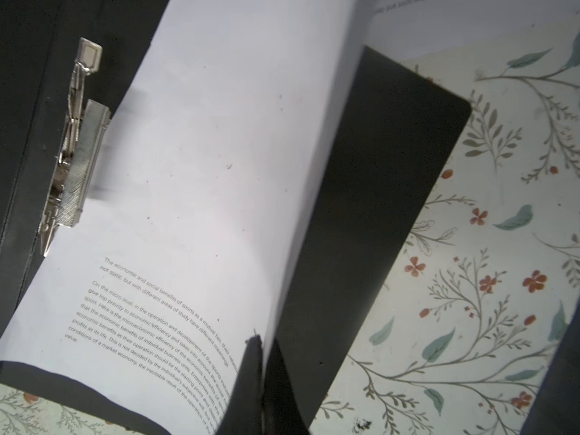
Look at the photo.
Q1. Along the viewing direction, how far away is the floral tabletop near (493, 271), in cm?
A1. It's roughly 19.9 centimetres from the lens.

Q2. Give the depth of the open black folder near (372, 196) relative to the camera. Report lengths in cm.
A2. Maybe 17.6 centimetres.

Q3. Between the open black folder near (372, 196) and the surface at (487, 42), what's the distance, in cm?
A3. It comes to 11.4 centimetres.

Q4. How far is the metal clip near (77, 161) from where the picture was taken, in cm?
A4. I'd say 12.2 centimetres.

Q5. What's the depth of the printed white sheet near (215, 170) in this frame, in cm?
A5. It's about 14.8 centimetres away.

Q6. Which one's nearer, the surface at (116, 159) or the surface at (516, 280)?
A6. The nearer one is the surface at (116, 159).

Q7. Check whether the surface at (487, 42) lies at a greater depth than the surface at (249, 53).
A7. yes

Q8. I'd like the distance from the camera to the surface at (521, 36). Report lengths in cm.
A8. I'd say 17.0 centimetres.

